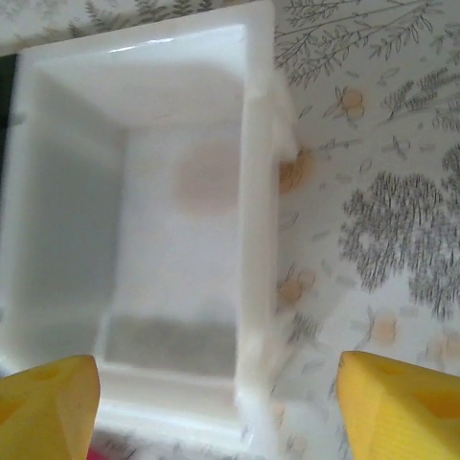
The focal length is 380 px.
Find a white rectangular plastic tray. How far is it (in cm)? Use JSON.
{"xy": [149, 133], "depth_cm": 23.6}
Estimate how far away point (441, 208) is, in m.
0.177
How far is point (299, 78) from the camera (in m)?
0.210
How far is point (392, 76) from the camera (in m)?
0.193
